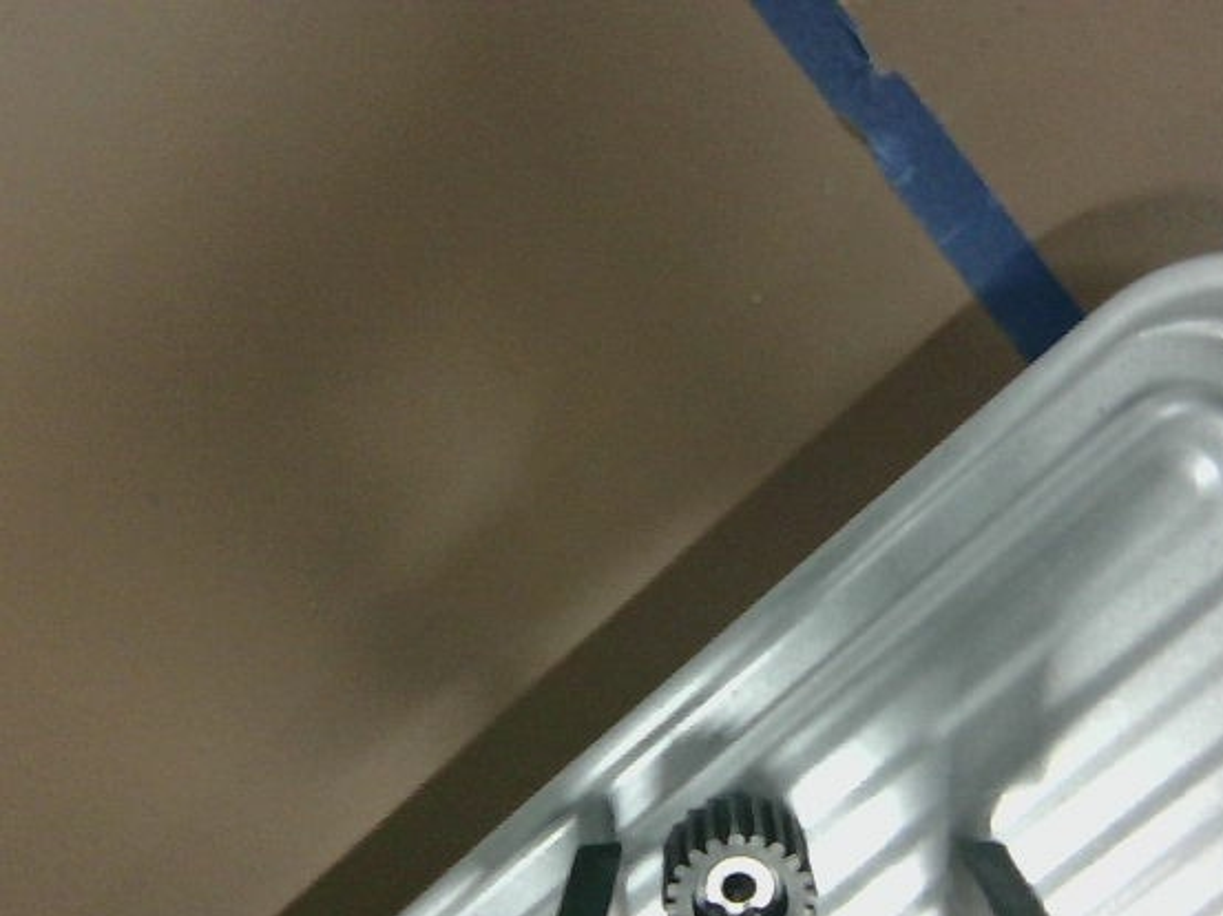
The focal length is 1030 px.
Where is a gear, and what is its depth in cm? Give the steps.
Location: (739, 886)
Edges: (664, 879), (812, 879)
Span in pixels = 812 − 664 = 148 px
Real span ≈ 2.0 cm
Depth = focal length × real span ÷ span in pixels = 1030 × 2.0 ÷ 148 = 13.9 cm
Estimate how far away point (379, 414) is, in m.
0.142
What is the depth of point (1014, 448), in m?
0.142
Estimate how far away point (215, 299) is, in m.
0.139
